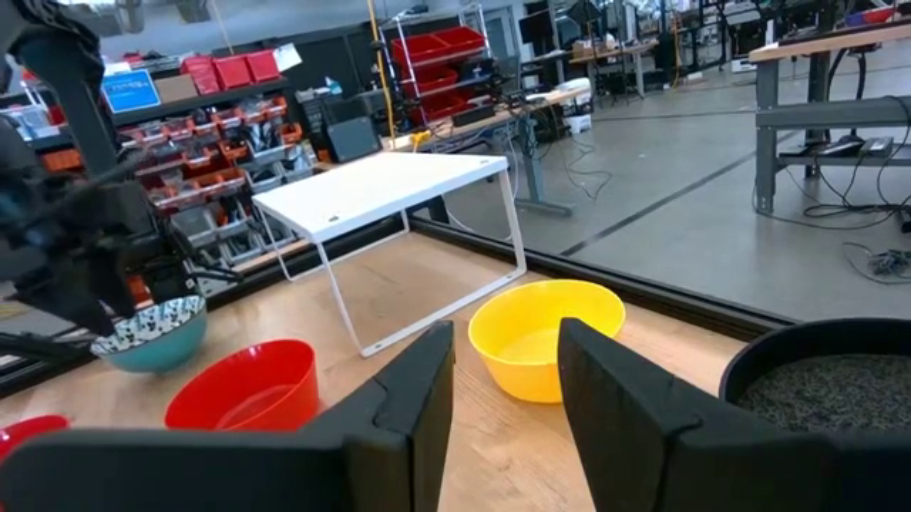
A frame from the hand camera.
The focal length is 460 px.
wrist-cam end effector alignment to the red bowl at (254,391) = left 19.9 cm and down 20.8 cm
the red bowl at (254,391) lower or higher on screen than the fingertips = lower
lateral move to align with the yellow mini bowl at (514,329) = right 3.9 cm
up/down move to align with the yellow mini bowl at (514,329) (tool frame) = down 14.3 cm
